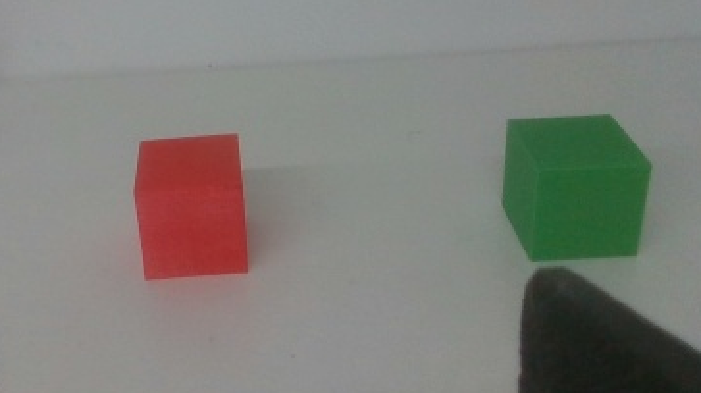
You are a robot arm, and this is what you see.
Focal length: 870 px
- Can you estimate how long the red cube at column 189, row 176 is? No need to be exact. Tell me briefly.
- My estimate is 0.07 m.
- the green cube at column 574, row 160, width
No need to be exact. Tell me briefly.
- I'd say 0.07 m.
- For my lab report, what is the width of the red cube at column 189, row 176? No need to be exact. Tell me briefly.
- Probably around 0.05 m.
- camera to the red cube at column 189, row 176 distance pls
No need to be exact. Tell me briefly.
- 0.40 m from the camera.
